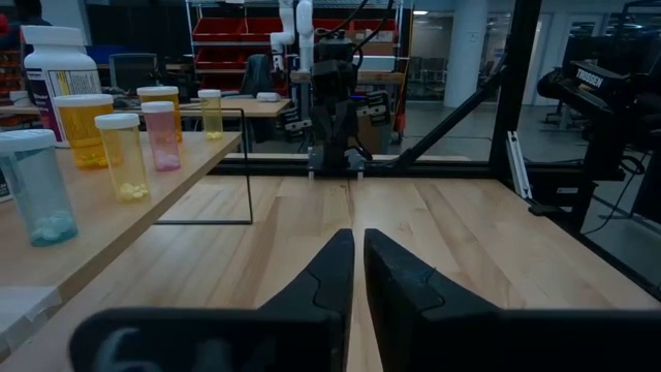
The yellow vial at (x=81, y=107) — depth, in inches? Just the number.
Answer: 12
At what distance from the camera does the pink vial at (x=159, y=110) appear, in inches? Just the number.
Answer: 12
